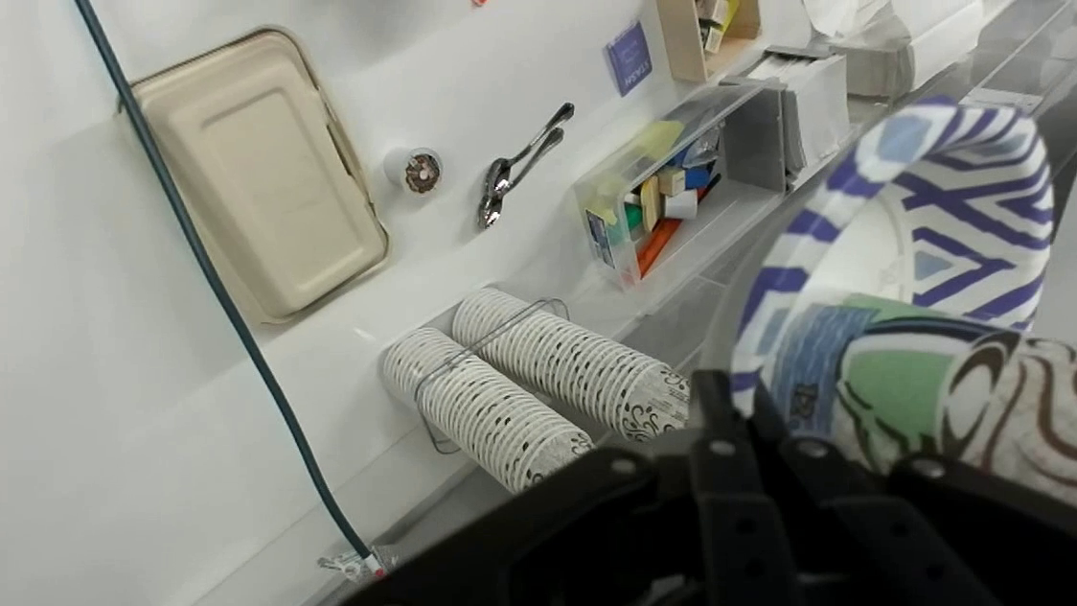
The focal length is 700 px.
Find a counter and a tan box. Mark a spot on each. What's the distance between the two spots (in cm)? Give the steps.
Counter: at (53, 365), depth ≈ 59.1 cm
Tan box: at (264, 182), depth ≈ 58.0 cm
Difference across the image ≈ 23.7 cm
Depth difference = 59.1 - 58.0 = 1.1 cm
Distance = √(difference across the image² + depth difference²) = √(23.7² + 1.1²) = 23.7 cm
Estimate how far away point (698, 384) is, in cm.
16.1
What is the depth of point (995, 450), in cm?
14.8
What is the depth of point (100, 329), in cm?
60.4
